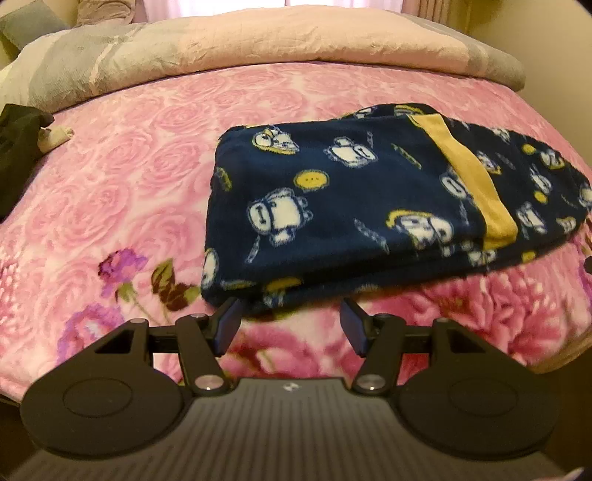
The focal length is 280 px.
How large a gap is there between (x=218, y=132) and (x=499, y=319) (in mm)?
447

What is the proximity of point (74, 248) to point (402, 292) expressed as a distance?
1.195 feet

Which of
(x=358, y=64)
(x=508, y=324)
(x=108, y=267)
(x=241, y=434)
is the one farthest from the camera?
(x=358, y=64)

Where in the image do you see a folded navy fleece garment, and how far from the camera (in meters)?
(344, 192), 0.245 meters

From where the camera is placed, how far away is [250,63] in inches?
23.57

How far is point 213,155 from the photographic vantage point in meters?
0.361

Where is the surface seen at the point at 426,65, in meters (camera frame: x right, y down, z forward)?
(0.394, -0.505, 0.627)

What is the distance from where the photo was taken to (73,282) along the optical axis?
22.9 centimetres

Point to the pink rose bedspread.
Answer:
[121,178]

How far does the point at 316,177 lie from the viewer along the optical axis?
0.833 ft

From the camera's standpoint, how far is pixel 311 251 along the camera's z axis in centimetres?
20.7

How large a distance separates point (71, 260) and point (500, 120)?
0.859 m

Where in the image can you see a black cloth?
(18, 147)

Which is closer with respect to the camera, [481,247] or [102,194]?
[481,247]

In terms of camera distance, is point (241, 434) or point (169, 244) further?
point (169, 244)

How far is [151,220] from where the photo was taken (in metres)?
0.283

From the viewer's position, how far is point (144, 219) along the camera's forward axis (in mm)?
285

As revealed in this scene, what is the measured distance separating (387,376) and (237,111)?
48.0cm

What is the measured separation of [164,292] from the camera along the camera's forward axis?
0.229 meters

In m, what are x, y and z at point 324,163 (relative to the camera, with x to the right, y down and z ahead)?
(0.032, -0.073, 0.266)
